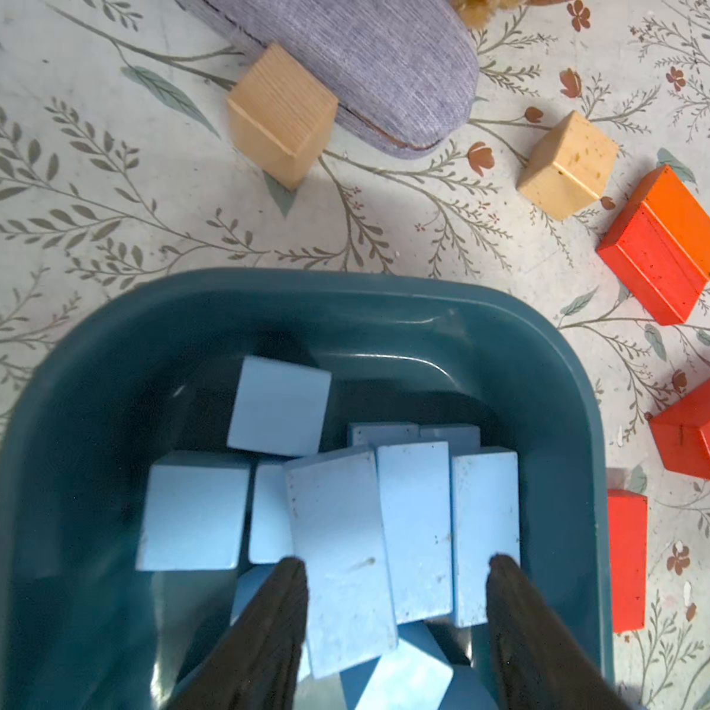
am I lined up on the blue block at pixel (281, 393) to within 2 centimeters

no

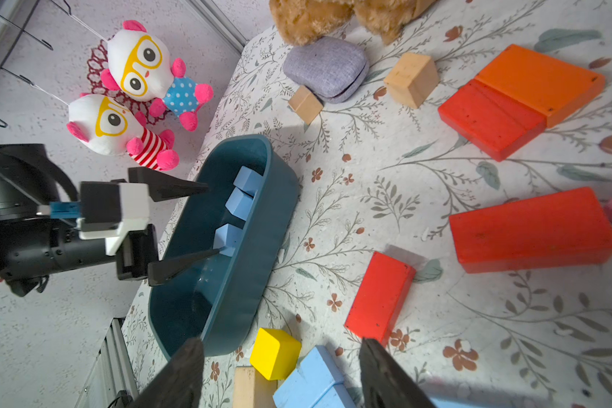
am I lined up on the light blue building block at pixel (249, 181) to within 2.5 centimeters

no

